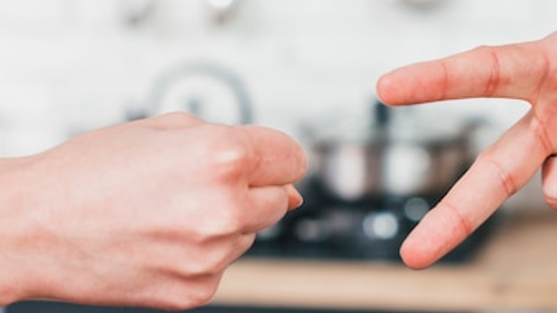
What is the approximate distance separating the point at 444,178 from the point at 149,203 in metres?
1.08

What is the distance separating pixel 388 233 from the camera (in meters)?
1.74

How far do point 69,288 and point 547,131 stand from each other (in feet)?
1.44

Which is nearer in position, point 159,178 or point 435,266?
point 159,178

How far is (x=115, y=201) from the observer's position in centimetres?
84

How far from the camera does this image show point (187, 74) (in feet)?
7.40

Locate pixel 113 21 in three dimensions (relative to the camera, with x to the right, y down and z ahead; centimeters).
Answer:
(-37, -30, 240)

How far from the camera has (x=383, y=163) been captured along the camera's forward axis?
5.92 feet

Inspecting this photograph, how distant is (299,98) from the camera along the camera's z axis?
2317 millimetres

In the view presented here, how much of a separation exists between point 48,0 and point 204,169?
1.71 metres

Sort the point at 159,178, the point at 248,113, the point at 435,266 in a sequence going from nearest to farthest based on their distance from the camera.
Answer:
the point at 159,178, the point at 435,266, the point at 248,113

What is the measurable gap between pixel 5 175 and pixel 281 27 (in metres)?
1.49

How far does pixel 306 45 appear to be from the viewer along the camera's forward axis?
2302 mm

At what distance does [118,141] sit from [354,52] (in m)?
1.46

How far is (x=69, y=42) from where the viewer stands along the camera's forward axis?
2.43 metres

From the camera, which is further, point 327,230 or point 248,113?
point 248,113

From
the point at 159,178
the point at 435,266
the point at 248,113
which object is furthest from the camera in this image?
the point at 248,113

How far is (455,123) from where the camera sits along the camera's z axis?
6.85 ft

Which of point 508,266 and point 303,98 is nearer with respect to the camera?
point 508,266

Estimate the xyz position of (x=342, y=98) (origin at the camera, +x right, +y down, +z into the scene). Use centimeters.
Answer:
(14, -13, 230)

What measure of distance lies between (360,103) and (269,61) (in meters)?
0.22

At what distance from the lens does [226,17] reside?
2311 mm

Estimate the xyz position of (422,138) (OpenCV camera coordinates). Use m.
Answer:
(0.25, -0.03, 1.81)
